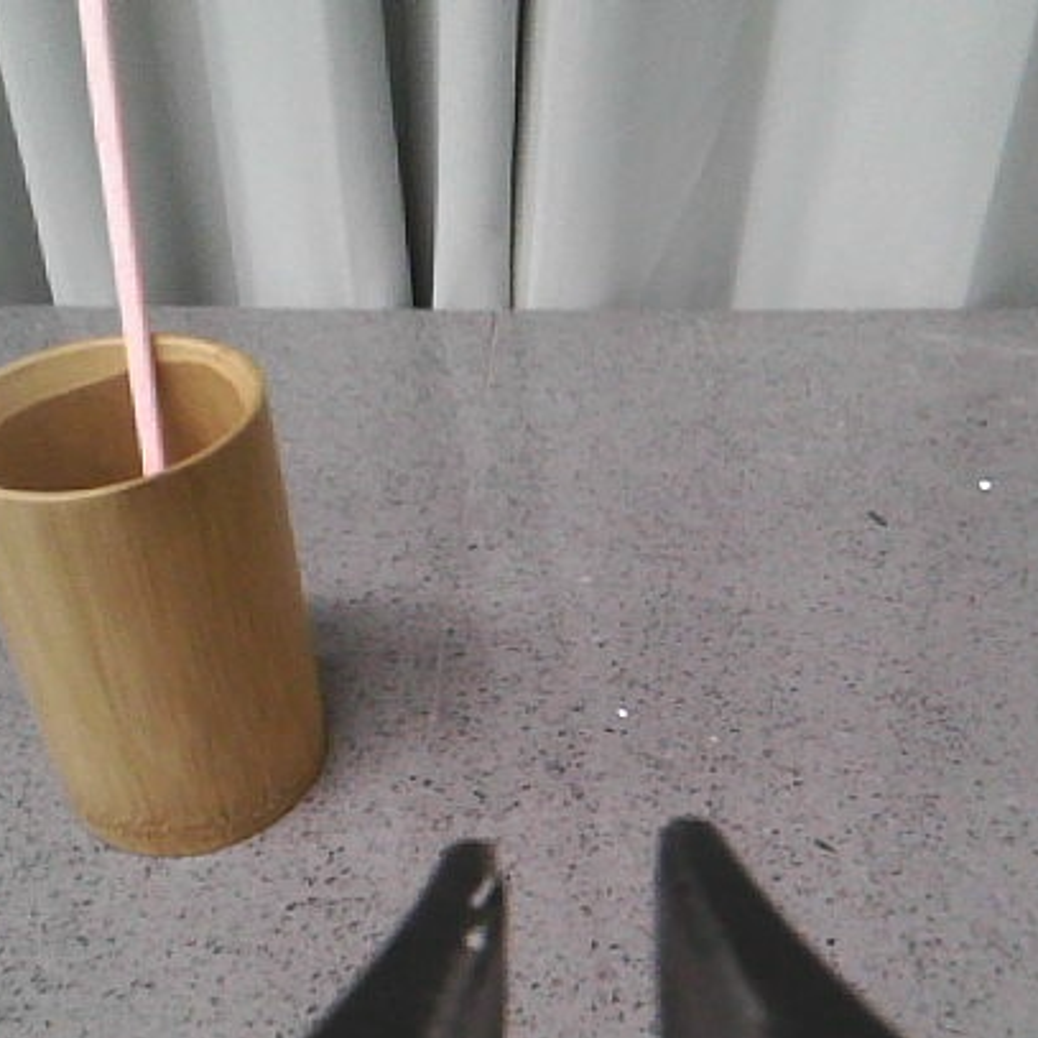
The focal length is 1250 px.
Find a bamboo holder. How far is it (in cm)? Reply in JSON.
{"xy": [146, 598], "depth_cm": 30.6}
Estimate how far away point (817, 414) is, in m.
0.566
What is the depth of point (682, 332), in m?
0.630
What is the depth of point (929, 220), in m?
0.629
